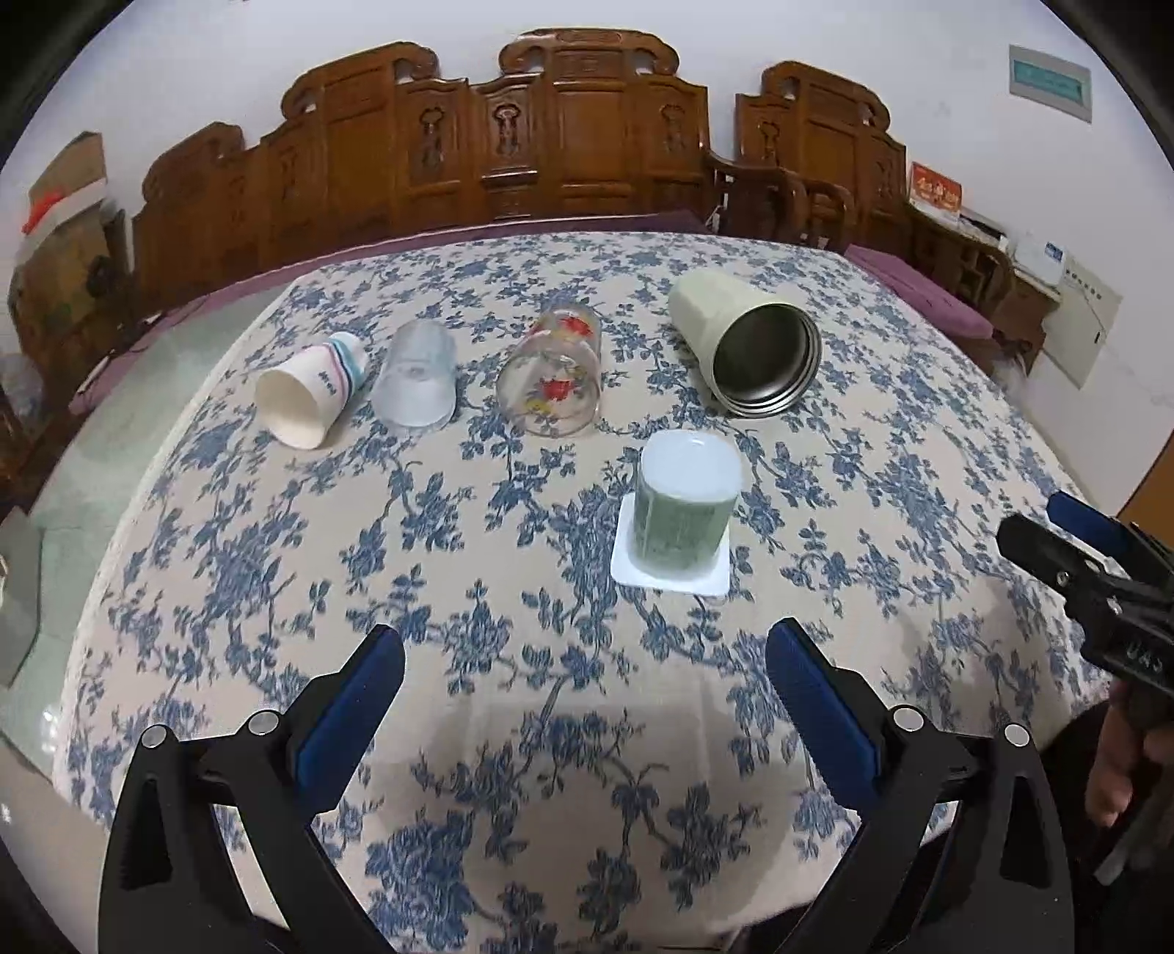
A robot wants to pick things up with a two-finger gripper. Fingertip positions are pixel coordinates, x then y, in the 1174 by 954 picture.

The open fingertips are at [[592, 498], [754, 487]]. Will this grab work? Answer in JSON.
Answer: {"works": true}

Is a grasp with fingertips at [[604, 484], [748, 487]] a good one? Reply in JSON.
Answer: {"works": true}

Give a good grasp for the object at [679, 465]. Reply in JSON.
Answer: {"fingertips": [[611, 505], [746, 509]]}

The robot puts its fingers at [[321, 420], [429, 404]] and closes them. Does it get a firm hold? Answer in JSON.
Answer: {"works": false, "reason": "finger_hits_object"}

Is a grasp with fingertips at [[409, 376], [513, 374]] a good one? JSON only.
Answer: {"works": false, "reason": "finger_hits_object"}

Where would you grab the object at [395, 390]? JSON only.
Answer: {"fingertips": [[373, 377], [481, 368]]}

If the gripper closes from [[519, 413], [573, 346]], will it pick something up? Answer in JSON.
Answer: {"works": false, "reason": "finger_hits_object"}

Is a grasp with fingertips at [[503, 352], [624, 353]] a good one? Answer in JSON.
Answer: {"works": true}

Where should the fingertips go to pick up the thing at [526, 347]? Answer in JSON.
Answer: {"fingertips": [[489, 369], [611, 365]]}

